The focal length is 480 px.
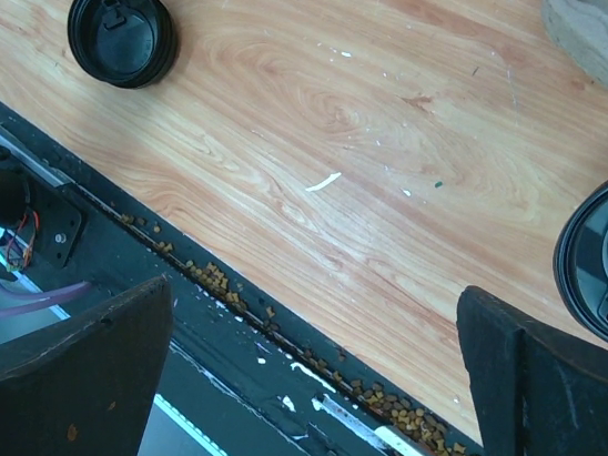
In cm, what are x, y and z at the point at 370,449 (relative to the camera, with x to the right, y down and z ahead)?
(5.5, 18.3, 38.7)

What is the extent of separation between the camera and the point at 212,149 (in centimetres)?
44.8

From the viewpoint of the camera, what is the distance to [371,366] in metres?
0.385

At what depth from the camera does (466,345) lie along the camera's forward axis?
0.134 metres

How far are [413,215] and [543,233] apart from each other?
9.5 centimetres

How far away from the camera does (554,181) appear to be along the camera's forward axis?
32.6 centimetres

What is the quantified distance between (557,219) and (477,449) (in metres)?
0.192

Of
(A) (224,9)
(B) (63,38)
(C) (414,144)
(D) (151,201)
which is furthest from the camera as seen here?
(B) (63,38)

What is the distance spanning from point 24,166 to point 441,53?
45.6cm

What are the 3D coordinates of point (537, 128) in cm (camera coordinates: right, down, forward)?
(16.7, -7.1, 33.1)

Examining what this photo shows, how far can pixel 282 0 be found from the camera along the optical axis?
1.363 feet

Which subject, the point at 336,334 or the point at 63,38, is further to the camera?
the point at 63,38

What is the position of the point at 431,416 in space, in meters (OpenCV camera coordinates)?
(0.105, 0.155, 0.383)

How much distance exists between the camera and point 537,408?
0.086 metres

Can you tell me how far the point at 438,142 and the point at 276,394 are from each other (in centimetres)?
25.6

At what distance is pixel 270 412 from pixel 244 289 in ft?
0.374

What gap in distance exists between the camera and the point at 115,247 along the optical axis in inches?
19.62

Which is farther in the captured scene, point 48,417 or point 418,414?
point 418,414

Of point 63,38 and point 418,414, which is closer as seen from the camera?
point 418,414

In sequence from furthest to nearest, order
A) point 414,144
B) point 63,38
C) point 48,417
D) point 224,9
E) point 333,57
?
1. point 63,38
2. point 224,9
3. point 333,57
4. point 414,144
5. point 48,417

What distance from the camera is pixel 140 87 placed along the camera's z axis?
46.4cm

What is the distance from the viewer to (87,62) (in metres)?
0.453

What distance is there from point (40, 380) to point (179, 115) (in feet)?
1.337
